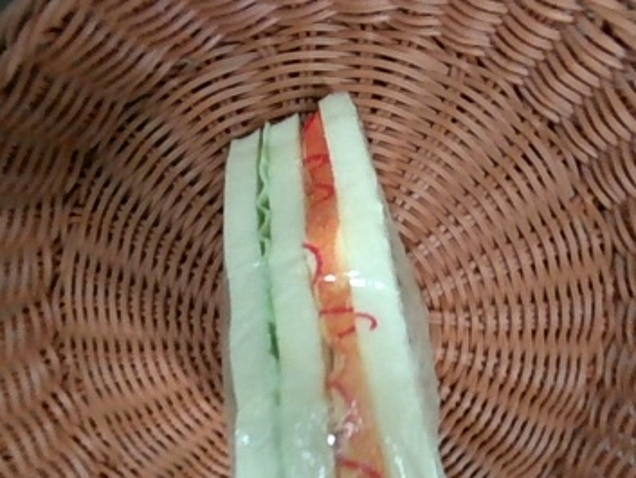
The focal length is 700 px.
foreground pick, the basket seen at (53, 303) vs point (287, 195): point (287, 195)
